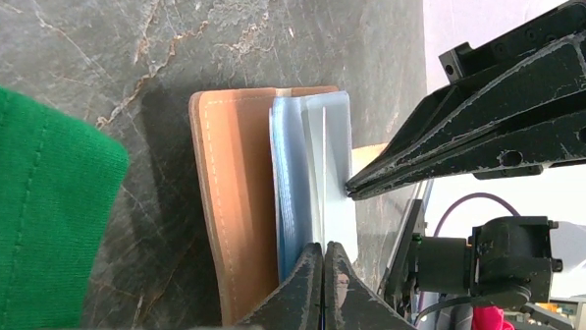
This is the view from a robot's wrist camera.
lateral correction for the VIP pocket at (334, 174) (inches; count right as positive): 0.2
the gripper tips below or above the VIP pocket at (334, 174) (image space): below
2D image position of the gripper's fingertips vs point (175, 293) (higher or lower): higher
